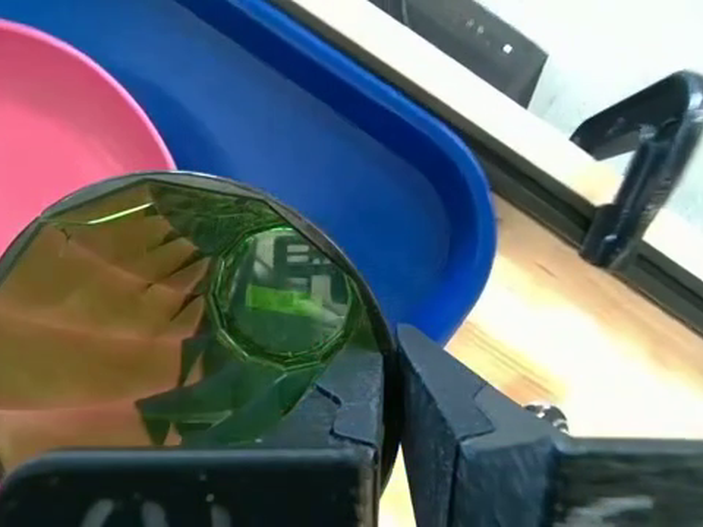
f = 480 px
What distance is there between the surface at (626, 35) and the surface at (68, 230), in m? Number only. 1.225
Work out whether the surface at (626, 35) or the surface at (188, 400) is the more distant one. surface at (626, 35)
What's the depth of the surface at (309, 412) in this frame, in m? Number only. 0.065
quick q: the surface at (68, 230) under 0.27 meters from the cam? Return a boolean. true
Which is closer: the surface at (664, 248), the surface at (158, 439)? surface at (158, 439)
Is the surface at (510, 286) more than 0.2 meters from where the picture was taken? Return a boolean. true
